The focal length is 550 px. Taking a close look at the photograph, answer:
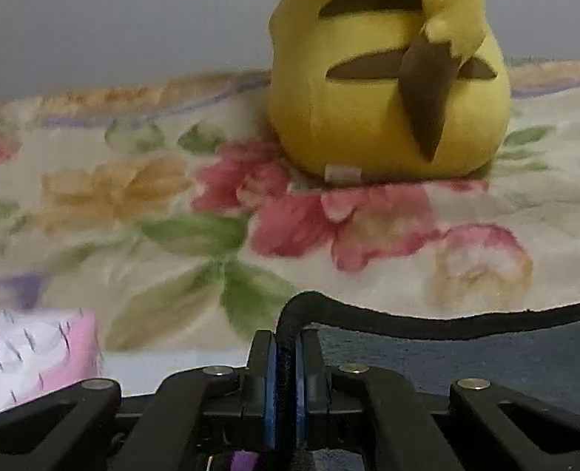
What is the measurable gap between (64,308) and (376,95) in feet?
0.916

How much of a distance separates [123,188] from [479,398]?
442 millimetres

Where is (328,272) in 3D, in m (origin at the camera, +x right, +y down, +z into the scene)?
(0.026, 0.025, 0.372)

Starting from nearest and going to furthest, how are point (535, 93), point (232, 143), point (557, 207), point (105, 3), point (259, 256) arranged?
point (259, 256) < point (557, 207) < point (232, 143) < point (535, 93) < point (105, 3)

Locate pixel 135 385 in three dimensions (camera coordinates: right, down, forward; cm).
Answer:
(-7.5, 7.3, 25.3)

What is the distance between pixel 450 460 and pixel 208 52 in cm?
141.7

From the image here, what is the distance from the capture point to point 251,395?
0.329 feet

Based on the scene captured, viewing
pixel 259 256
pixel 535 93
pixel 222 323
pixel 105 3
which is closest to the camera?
pixel 222 323

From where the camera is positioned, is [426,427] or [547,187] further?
[547,187]

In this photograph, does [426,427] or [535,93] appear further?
[535,93]

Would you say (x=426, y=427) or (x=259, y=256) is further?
(x=259, y=256)

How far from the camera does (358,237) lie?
40.1 centimetres

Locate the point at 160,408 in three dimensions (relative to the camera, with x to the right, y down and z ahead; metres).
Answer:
(-0.021, 0.028, 0.085)

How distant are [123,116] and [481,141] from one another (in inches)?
15.98

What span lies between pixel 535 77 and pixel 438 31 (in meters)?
0.419

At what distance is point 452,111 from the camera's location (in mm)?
427

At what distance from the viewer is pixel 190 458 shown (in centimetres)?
7.4

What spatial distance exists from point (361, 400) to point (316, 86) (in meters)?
0.374

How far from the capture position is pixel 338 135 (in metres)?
0.445

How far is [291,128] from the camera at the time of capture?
1.573 feet

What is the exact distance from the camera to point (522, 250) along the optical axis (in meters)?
0.385

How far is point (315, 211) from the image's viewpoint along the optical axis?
421 mm

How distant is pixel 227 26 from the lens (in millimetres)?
1343
